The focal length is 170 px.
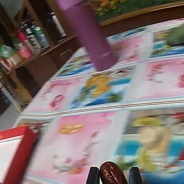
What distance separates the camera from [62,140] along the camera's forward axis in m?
0.27

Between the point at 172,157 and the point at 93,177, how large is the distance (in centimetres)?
10.0

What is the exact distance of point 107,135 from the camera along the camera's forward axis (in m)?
0.23

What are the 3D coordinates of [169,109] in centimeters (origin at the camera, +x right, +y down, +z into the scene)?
(10.3, 2.0, 21.1)

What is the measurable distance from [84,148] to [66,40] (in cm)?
138.0

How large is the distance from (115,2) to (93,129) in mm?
1207

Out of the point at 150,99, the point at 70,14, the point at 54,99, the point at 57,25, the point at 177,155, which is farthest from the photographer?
the point at 57,25

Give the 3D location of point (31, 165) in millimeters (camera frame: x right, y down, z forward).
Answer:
(-107, 119, 260)

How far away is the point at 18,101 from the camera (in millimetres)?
2348

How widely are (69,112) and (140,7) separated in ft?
3.65

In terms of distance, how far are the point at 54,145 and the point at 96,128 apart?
8.1cm

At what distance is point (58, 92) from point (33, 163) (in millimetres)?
216

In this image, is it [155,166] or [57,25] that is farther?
[57,25]

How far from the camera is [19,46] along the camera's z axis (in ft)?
6.18

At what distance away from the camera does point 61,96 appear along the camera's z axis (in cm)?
41.2

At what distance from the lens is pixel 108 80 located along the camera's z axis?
366 mm

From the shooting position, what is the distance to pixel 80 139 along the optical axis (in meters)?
0.25

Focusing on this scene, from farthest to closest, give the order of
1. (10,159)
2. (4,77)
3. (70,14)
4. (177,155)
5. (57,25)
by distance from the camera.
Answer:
1. (4,77)
2. (57,25)
3. (70,14)
4. (10,159)
5. (177,155)

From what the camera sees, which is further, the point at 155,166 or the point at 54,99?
the point at 54,99

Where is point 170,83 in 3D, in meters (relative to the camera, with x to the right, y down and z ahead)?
(0.125, -0.018, 0.257)

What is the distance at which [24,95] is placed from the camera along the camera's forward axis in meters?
2.18

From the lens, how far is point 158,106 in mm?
226

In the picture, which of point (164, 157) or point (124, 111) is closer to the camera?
point (164, 157)
